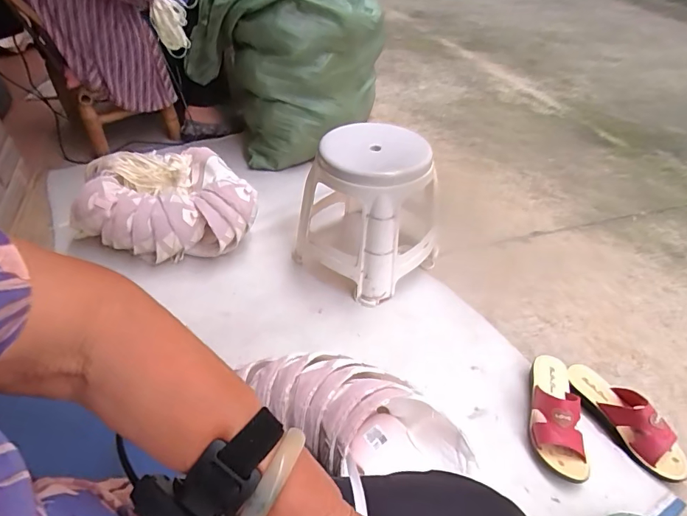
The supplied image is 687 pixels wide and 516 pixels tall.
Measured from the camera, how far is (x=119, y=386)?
244 mm

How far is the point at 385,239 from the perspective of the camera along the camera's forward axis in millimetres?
898

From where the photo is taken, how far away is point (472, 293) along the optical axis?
1.020 metres

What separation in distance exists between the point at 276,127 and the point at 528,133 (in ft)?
3.402

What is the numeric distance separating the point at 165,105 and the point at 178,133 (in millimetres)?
136

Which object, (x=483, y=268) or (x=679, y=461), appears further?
(x=483, y=268)

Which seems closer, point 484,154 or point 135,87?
point 135,87

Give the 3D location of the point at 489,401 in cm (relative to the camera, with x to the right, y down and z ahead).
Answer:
(27.4, 27.0, 81.1)

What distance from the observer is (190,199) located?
1021 mm

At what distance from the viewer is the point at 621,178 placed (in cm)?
144.0

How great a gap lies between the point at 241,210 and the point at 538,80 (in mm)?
1822

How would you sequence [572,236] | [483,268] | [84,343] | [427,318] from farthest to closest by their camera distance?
[572,236]
[483,268]
[427,318]
[84,343]

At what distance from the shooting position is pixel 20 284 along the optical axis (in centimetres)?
20.3

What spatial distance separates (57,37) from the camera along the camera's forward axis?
3.729 ft

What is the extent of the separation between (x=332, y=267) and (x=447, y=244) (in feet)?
1.270

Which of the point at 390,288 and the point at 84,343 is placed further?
the point at 390,288

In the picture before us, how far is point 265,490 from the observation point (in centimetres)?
24.6

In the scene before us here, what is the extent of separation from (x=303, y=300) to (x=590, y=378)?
0.607 meters

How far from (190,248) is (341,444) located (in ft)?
2.353

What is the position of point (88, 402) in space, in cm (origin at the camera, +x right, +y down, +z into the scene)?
(-15.3, 8.7, 25.8)

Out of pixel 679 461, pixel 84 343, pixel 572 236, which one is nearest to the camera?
pixel 84 343

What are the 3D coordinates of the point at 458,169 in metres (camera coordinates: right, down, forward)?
(0.405, -0.312, 1.513)

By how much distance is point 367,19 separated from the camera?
1.360 m
